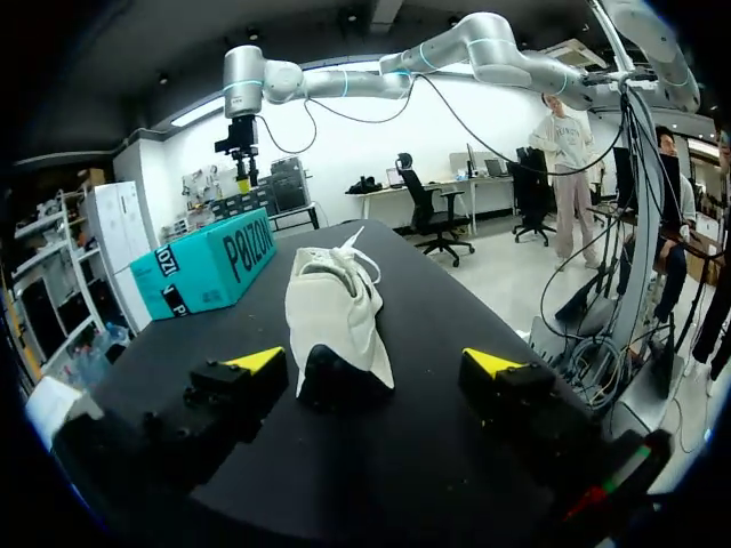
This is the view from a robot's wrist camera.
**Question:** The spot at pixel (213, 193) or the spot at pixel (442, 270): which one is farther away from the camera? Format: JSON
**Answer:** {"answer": "spot at pixel (213, 193)"}

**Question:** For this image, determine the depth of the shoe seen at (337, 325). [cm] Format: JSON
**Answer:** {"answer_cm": 18}

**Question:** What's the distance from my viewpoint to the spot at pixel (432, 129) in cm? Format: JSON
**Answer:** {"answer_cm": 289}

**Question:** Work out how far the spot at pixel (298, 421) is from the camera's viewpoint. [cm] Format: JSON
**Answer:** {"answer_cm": 18}

